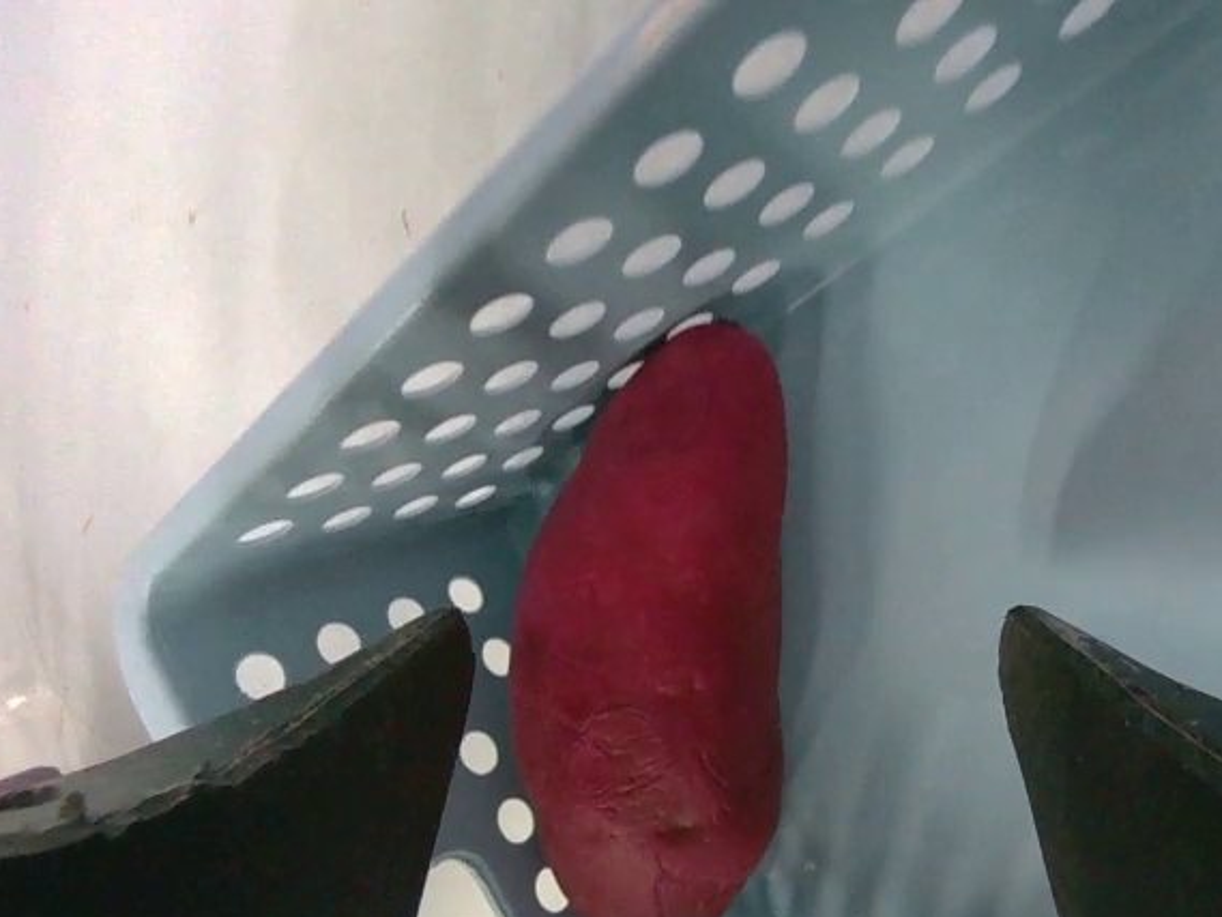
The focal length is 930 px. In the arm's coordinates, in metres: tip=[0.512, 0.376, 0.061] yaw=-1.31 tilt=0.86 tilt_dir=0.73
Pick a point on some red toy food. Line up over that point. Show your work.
Red toy food: pixel (645, 666)
Where the gripper would land: (734, 625)
Offset right in the picture ~ -0.011 m
Offset up in the picture ~ -0.005 m
Picture right, in the arm's axes = (cos(yaw), sin(yaw)) = (cos(-1.31), sin(-1.31)) = (0.258, -0.966)
Picture up, in the arm's axes = (-sin(yaw), cos(yaw)) = (0.966, 0.258)
Move = offset right * picture right + offset up * picture up = -0.011 * (0.258, -0.966) + (-0.005) * (0.966, 0.258) = (-0.008, 0.009) m
Goal = tip + move = (0.512, 0.376) + (-0.008, 0.009) = (0.504, 0.385) m
Length of the move = sqrt((-0.008)**2 + 0.009**2) = 0.012 m
Lined up to begin with (within 0.02 m)? 0.012 < 0.02, so yes
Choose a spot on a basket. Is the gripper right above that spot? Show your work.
Basket: pixel (1175, 263)
Where the gripper would land: (734, 625)
Offset right in the picture ~ 0.060 m
Offset up in the picture ~ 0.058 m
Picture right, in the arm's axes = (cos(yaw), sin(yaw)) = (cos(-1.31), sin(-1.31)) = (0.258, -0.966)
Picture up, in the arm's axes = (-sin(yaw), cos(yaw)) = (0.966, 0.258)
Move = offset right * picture right + offset up * picture up = 0.060 * (0.258, -0.966) + 0.058 * (0.966, 0.258) = (0.072, -0.043) m
Goal = tip + move = (0.512, 0.376) + (0.072, -0.043) = (0.584, 0.333) m
Length of the move = sqrt(0.072**2 + (-0.043)**2) = 0.084 m
Lined up (within 0.02 m)? 0.084 >= 0.02, so no
